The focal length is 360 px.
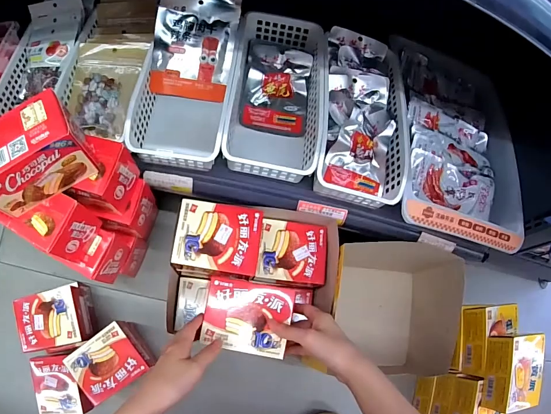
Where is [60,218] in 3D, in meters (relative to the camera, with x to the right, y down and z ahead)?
(-0.226, 0.007, 0.331)

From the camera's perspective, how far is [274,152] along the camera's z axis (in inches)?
20.01

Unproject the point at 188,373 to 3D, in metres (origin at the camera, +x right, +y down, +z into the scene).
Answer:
(-0.079, 0.161, 0.312)

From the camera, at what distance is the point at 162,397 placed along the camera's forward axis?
0.936ft

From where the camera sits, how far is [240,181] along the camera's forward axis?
0.50 meters

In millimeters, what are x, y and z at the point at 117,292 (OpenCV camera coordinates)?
(-277, 150, 576)

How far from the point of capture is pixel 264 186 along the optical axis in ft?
1.64

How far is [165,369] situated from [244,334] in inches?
4.79

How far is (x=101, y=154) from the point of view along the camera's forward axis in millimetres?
361

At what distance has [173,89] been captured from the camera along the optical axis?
486mm

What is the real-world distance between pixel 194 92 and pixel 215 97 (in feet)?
0.11

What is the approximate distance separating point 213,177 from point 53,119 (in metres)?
0.25

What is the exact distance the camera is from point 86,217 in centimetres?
37.9

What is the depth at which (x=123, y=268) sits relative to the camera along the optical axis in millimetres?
507

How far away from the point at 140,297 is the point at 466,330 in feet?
1.89

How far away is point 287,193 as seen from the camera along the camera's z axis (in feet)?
1.65
